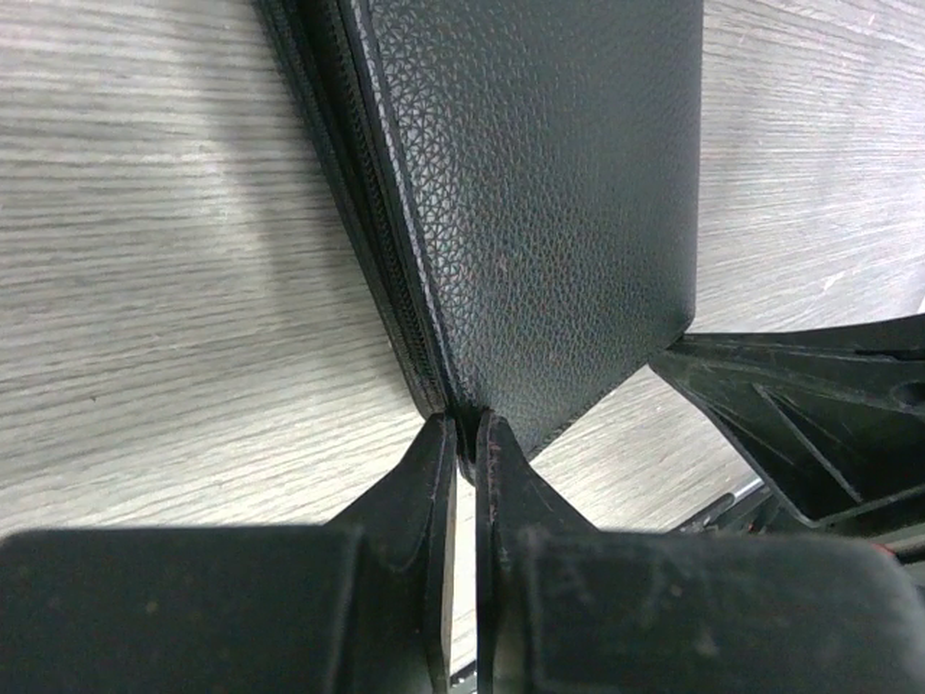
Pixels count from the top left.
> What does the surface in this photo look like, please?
Light greyish wood grain
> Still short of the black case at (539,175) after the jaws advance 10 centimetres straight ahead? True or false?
false
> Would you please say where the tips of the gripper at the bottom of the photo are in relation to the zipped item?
The gripper tips are at the lower corner of the zipped item.
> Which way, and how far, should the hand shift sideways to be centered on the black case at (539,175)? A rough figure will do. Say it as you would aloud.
right: two centimetres
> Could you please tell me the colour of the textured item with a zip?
Black
